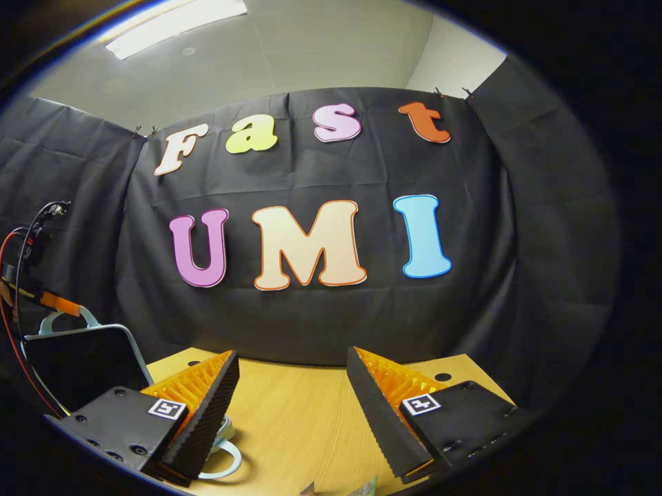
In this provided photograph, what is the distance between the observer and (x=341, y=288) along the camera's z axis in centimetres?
68.1

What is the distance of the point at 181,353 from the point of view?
0.643 metres

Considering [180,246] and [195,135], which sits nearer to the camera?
[180,246]

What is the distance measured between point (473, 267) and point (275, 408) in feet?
2.644

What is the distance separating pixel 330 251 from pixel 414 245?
0.919ft

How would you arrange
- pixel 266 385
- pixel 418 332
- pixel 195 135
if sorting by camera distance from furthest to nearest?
1. pixel 195 135
2. pixel 418 332
3. pixel 266 385

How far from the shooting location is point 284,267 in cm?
68.7

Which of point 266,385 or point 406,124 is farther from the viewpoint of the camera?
point 406,124

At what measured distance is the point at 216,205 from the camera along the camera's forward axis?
0.720m

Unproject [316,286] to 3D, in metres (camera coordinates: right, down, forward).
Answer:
(-0.043, 0.136, 0.681)

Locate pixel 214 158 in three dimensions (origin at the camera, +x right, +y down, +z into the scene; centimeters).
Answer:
(-47.4, -44.0, 76.9)

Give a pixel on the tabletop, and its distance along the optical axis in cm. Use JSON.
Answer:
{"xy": [292, 420], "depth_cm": 37.5}

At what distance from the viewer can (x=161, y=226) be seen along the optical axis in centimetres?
71.4

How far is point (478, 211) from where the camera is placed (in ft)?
2.277

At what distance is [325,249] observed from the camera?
69.4 cm

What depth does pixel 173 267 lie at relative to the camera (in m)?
0.686

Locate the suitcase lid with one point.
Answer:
(82, 365)

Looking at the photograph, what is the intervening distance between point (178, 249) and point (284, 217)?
438 mm

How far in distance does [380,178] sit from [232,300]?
708mm
